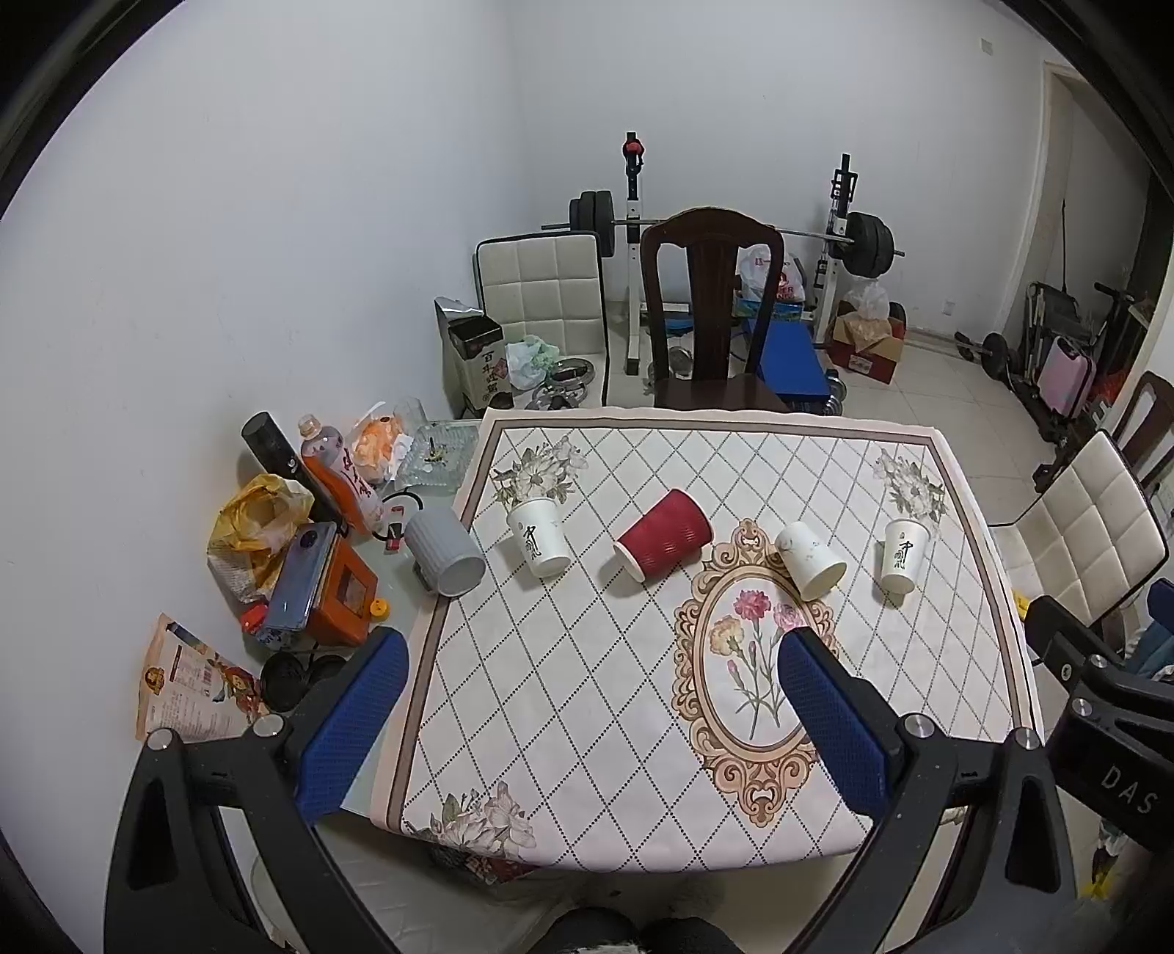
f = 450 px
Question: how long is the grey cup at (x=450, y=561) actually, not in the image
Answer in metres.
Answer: My estimate is 0.123 m.

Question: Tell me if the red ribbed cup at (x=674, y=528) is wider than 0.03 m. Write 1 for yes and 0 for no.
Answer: 1

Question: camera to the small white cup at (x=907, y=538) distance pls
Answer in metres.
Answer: It's 0.497 m away.

